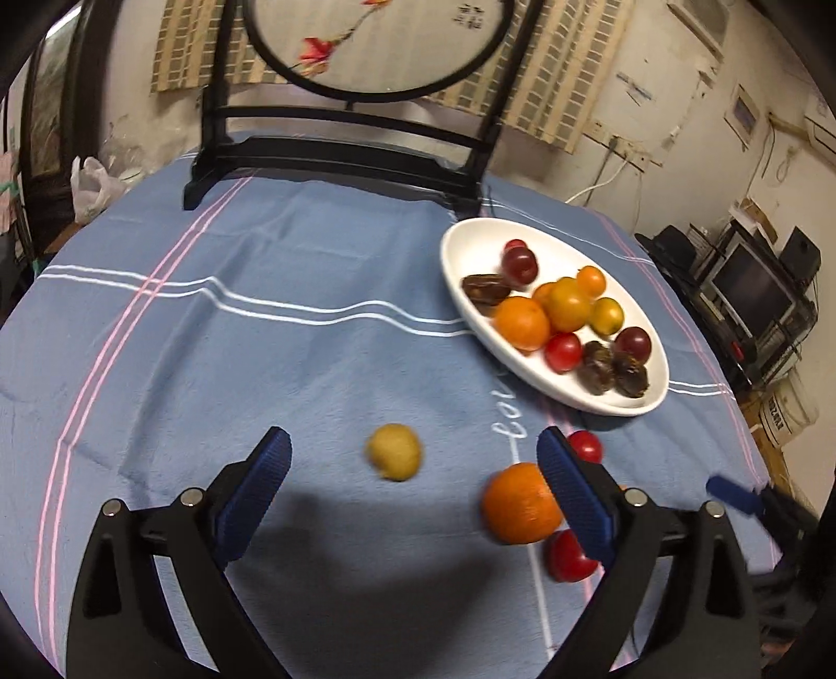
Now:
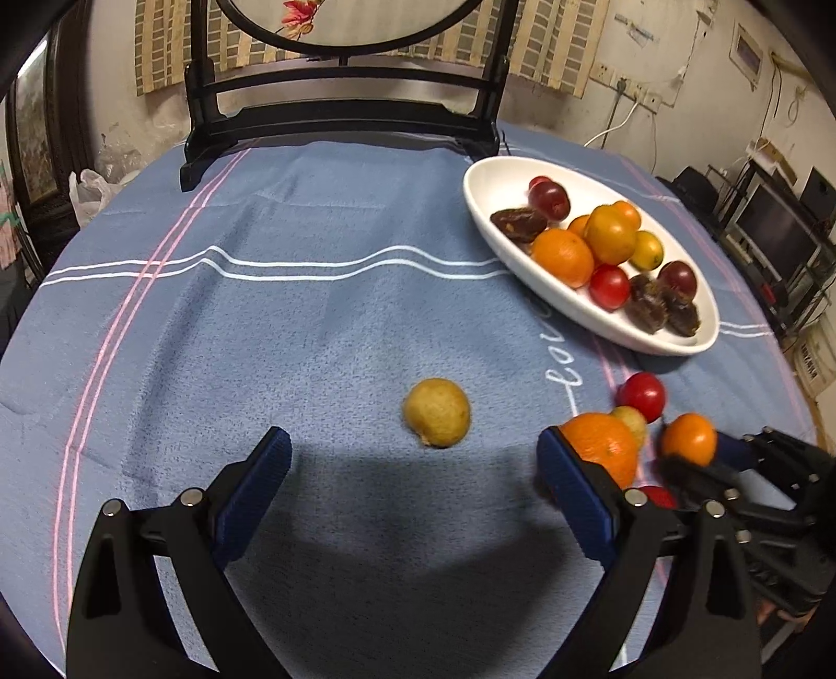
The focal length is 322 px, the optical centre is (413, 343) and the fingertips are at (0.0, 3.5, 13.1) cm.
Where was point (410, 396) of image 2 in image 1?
[373, 436]
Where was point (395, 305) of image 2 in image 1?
[367, 356]
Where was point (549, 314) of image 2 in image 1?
[504, 373]
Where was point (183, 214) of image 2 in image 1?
[184, 236]
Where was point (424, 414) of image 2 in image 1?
[383, 453]
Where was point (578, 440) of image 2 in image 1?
[511, 486]
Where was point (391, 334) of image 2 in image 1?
[362, 380]
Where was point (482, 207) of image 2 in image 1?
[455, 270]
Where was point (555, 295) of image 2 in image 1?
[508, 359]
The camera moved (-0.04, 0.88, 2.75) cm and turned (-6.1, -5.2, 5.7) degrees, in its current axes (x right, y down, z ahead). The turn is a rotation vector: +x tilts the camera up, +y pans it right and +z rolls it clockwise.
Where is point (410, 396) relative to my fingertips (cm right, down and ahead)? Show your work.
Same point in image 1: (373, 436)
Lens distortion: small
With the camera's turn undone = (373, 436) rotated by (6.1, 5.2, -5.7) degrees = (410, 401)
Shift in y = 401 - 396 = 5 px, too small to triangulate
Depth ≈ 13.3 cm
Right of the camera = (x - centre x) × depth / focal length = (410 - 413) × 13.3 / 322 = -0.1 cm
Down from the camera = (y - centre y) × depth / focal length = (396 - 343) × 13.3 / 322 = 2.2 cm
From the fingertips = (right, down, depth) - fingertips = (-0.1, 2.2, 13.3) - (0.0, 3.5, 13.1) = (-0.1, -1.3, 0.2) cm
Would the fingertips close on that exact spot? maybe
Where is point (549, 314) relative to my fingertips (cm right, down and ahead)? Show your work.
Same point in image 1: (504, 373)
Lens distortion: too large to triangulate
Depth ≈ 19.4 cm
Right of the camera ≈ 8.8 cm
Down from the camera ≈ -1.9 cm
From the fingertips = (right, down, depth) - fingertips = (8.8, -1.9, 19.4) - (0.0, 3.5, 13.1) = (8.8, -5.4, 6.3) cm
Would the fingertips close on that exact spot? no
